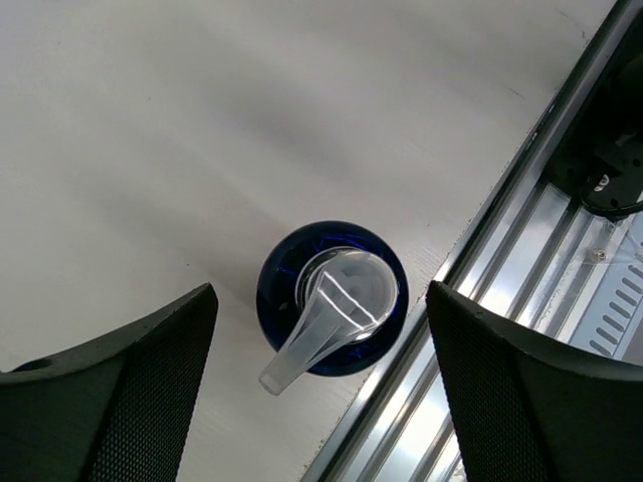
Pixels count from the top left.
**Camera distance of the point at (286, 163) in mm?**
It's roughly 286 mm from the lens.

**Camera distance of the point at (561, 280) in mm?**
It's roughly 295 mm from the lens.

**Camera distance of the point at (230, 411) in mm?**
It's roughly 255 mm from the lens.

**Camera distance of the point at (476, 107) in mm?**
It's roughly 310 mm from the lens.

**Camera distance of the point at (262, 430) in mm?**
It's roughly 255 mm from the lens.

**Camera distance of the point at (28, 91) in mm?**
It's roughly 276 mm from the lens.

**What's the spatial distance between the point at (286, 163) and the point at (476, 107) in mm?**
158 mm

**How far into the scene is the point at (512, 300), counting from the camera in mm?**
Close to 289 mm.

